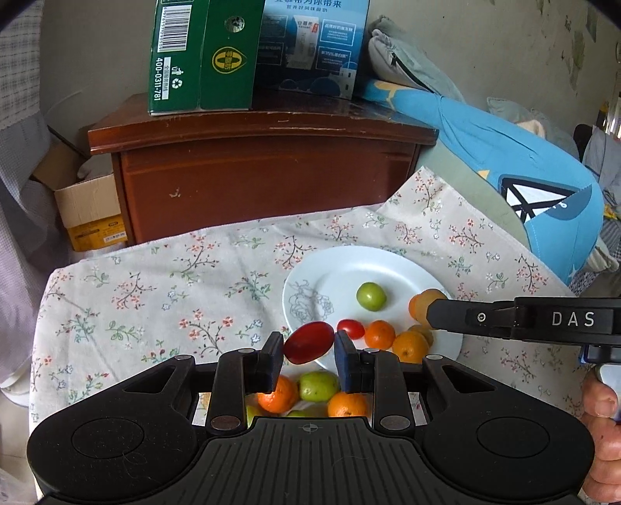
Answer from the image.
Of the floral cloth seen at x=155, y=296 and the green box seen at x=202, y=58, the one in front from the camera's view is the green box.
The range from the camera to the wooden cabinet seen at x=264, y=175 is 35.4 cm.
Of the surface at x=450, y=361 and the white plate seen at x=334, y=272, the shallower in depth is the surface at x=450, y=361.
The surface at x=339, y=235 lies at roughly 41.4 cm from the camera.
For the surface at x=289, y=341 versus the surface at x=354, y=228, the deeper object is the surface at x=354, y=228.
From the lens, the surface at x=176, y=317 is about 26.8 cm away.
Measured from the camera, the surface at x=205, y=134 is 27.1 cm away.
